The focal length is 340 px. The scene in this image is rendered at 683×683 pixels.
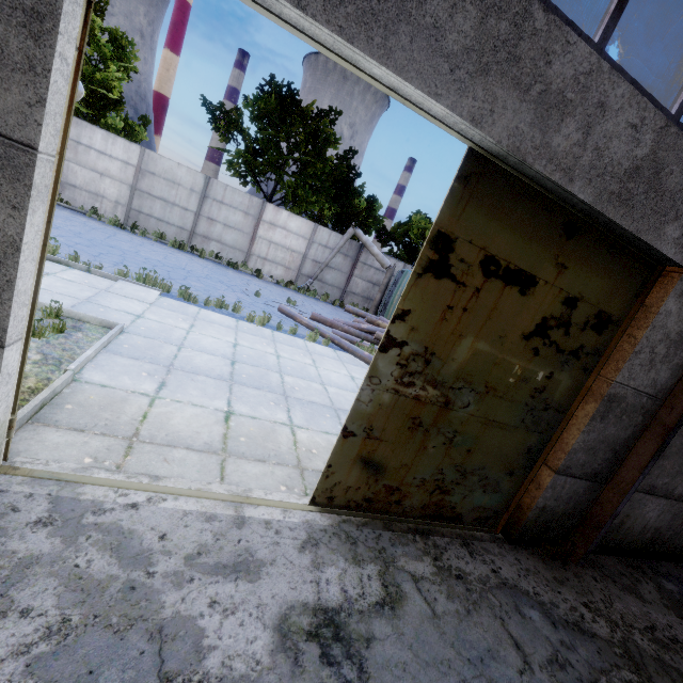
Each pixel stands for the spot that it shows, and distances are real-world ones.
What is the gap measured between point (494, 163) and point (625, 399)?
131 inches

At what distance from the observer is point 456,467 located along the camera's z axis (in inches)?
163

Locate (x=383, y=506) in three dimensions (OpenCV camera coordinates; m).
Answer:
(0.50, 1.96, 4.05)

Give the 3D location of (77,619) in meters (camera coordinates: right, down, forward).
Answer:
(-1.63, 1.72, 2.11)

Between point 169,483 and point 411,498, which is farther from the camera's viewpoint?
point 411,498

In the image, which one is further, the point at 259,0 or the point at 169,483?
the point at 169,483

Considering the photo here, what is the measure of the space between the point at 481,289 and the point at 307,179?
60.2 ft

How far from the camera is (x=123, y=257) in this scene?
36.1 ft

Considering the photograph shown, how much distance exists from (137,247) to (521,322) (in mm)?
14295

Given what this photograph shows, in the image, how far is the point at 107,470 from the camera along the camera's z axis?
3.30 m

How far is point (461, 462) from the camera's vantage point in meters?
4.13

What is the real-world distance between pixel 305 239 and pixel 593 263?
16.8 m

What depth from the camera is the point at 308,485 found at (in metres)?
4.27

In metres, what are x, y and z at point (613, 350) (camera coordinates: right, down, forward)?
(3.21, 0.11, 4.04)

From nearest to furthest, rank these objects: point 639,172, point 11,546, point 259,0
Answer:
point 259,0 → point 11,546 → point 639,172

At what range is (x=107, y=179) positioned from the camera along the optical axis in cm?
1580

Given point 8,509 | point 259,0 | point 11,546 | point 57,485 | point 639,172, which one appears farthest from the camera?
point 639,172

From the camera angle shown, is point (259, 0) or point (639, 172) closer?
point (259, 0)

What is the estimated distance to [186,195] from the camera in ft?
55.1

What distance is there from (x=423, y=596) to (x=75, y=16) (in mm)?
5084

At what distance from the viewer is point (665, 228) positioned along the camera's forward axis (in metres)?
3.43

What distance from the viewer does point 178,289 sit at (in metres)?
9.47

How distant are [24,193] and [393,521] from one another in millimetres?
4462
